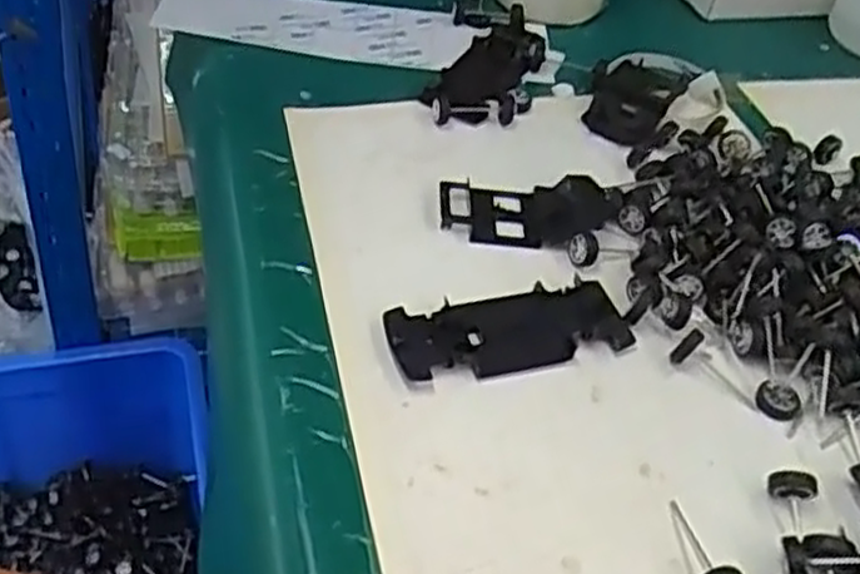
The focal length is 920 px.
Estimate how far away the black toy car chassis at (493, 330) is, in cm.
47.3
